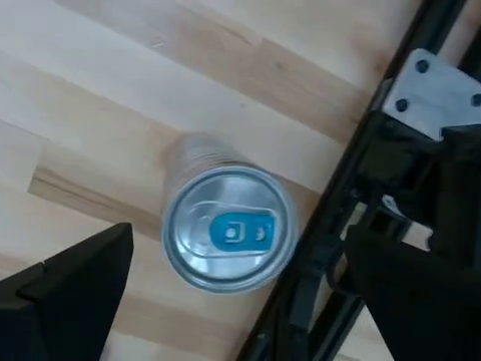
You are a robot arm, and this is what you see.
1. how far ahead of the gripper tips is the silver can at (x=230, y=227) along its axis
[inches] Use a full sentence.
Counting only the direction the gripper points, the silver can at (x=230, y=227) is ahead of the jaw tips by 0.4 inches.
